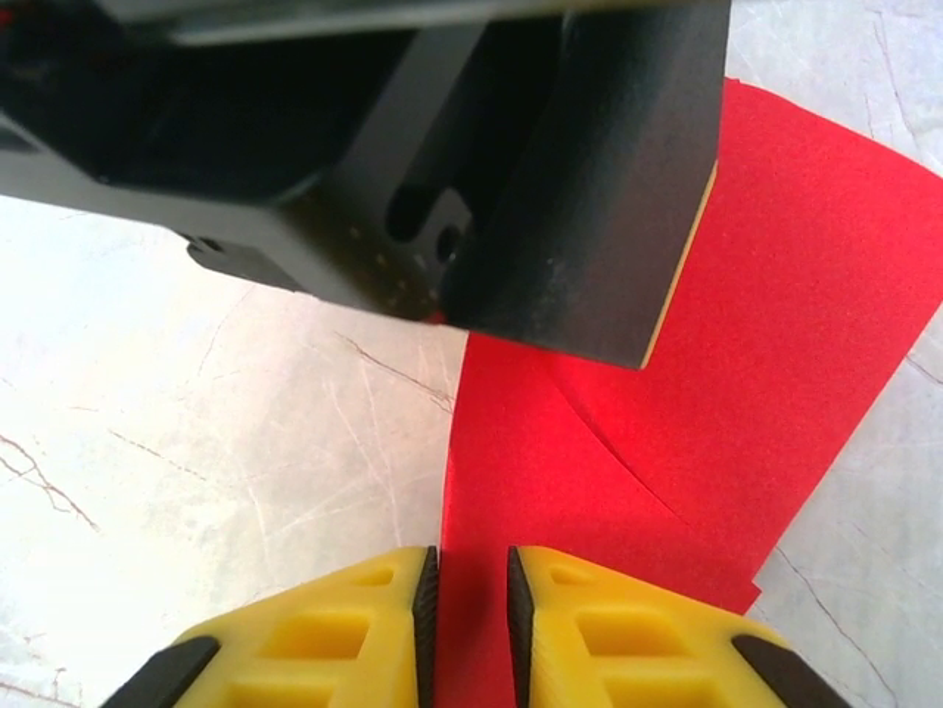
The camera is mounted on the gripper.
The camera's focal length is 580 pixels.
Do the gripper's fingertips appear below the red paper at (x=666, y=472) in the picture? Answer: Yes.
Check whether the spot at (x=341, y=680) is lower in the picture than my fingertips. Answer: Yes.
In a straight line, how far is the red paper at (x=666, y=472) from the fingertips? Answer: It's 48 mm.
